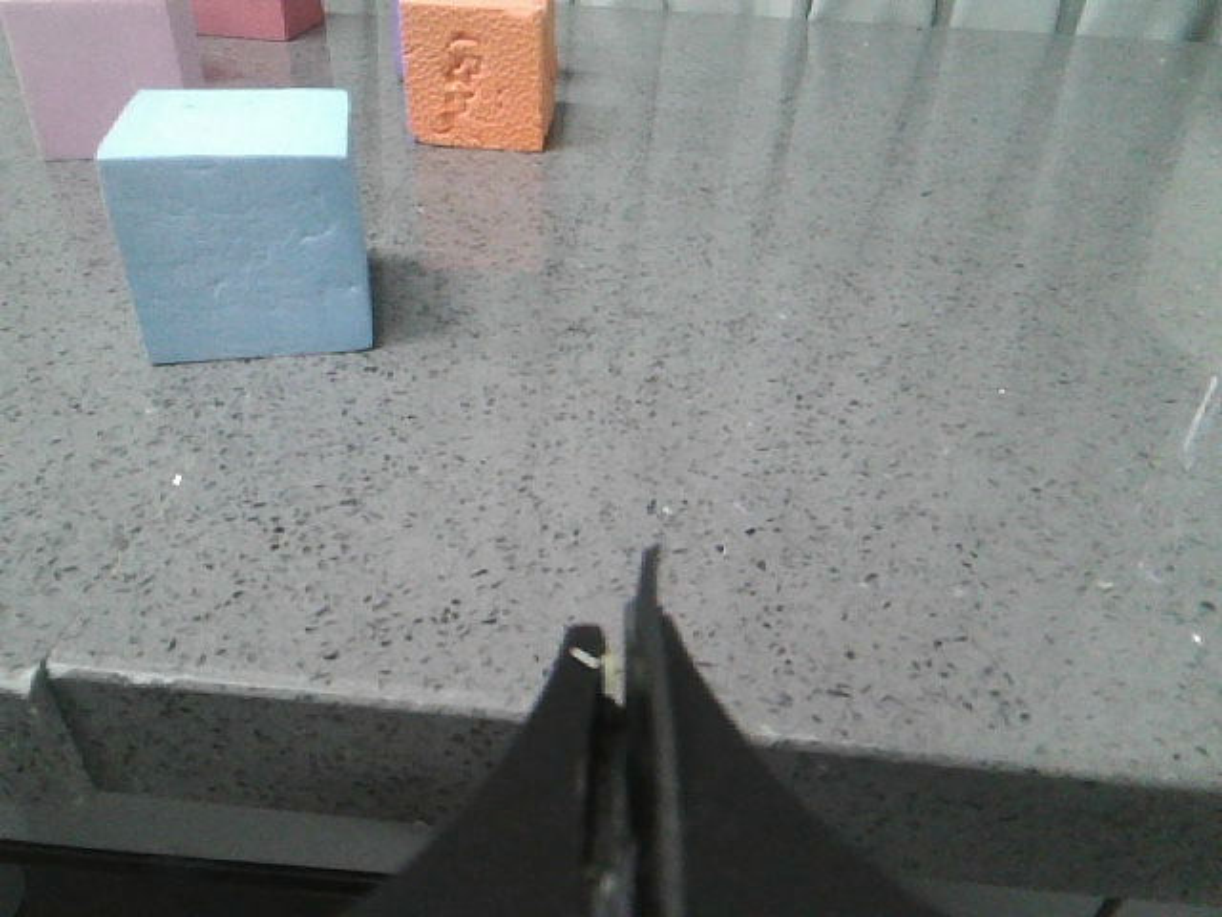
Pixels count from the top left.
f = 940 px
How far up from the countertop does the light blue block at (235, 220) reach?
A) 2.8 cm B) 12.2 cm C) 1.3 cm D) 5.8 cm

D

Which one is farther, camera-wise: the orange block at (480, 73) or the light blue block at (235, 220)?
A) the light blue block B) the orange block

B

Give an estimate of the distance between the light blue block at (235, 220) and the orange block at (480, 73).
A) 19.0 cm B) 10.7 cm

A

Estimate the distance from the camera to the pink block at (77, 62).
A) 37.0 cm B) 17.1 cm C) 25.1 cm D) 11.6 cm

A

